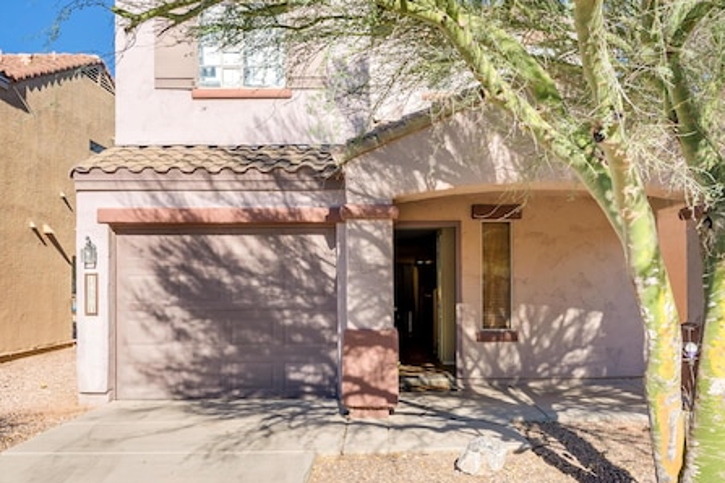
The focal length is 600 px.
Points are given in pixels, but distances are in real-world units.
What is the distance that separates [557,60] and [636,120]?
41.1 inches

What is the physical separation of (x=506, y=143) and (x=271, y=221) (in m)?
3.38

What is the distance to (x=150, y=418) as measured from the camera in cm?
770

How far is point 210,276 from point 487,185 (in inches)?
164

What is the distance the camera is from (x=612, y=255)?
992cm

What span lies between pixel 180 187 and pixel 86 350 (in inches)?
104

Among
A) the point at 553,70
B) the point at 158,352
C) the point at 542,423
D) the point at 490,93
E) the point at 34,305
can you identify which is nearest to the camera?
the point at 490,93

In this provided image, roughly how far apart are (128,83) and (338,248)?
181 inches

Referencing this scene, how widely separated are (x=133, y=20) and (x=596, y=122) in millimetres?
3791

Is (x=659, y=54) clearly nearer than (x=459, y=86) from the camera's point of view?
Yes

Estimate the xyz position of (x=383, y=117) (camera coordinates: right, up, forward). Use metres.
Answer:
(0.32, 1.86, 9.17)

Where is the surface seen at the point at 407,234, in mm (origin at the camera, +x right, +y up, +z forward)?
(1021, 155, 13526)

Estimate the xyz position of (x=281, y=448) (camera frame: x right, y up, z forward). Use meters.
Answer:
(-0.87, -2.21, 6.38)

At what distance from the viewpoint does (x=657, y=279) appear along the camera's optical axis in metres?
4.12

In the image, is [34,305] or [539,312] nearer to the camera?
[539,312]

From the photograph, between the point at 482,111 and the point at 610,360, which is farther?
the point at 610,360

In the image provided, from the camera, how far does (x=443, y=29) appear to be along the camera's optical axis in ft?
15.2

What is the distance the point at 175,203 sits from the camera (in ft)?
28.3

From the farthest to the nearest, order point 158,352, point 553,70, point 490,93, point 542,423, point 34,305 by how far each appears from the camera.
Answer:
point 34,305
point 158,352
point 542,423
point 553,70
point 490,93

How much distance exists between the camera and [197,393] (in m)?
8.79

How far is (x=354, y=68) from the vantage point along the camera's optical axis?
9160mm

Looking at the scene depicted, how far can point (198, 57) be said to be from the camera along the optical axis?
10308mm

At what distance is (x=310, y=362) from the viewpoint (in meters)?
8.78
